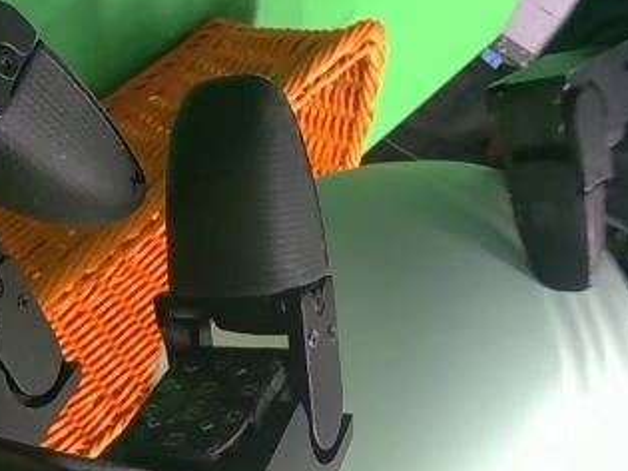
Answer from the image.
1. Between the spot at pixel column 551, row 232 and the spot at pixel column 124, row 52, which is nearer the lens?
the spot at pixel column 551, row 232
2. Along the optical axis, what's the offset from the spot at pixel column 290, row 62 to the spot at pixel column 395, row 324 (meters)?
-0.134 meters
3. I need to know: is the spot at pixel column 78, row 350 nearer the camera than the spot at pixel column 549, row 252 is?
no
